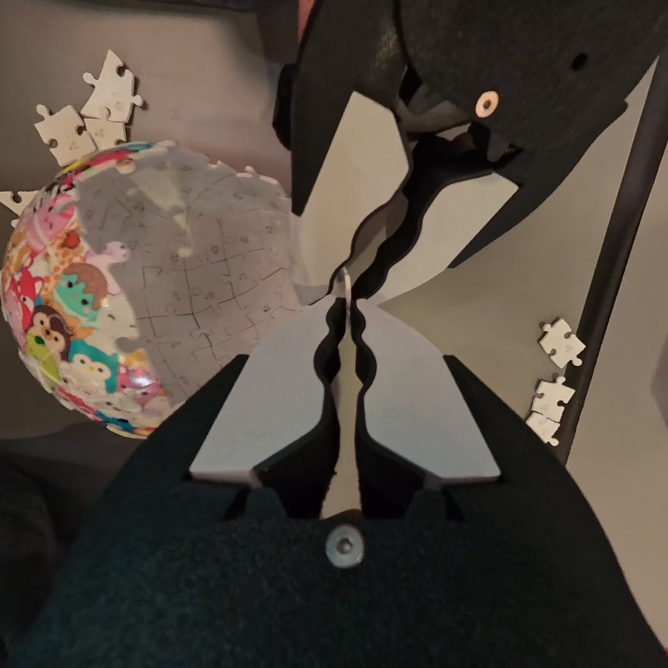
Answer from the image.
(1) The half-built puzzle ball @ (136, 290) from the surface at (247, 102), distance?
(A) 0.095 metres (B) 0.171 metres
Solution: B
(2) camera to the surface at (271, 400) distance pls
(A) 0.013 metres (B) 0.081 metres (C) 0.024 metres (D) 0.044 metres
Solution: B
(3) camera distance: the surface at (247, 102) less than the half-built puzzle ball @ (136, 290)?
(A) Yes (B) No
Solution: B
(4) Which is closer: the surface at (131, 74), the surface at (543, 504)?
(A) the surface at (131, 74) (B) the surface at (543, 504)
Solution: B
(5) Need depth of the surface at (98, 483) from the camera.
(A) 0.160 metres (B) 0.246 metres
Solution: B
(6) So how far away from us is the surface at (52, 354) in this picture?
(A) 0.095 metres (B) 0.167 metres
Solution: A
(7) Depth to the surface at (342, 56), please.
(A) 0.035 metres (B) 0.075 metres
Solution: B
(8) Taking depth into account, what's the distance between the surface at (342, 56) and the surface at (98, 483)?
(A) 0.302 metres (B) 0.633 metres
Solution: A
